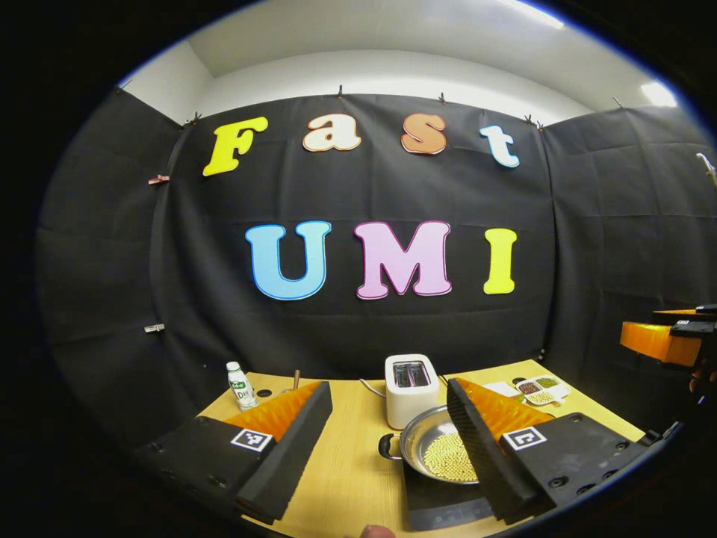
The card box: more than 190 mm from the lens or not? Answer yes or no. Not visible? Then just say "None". None
Figure out whether the spot at pixel column 442, row 194 or the small white bottle is nearer the camera. Not visible? Then just say "None". small white bottle
The white toaster is how far from the camera in millimeters? Not visible? Then just say "None". 467
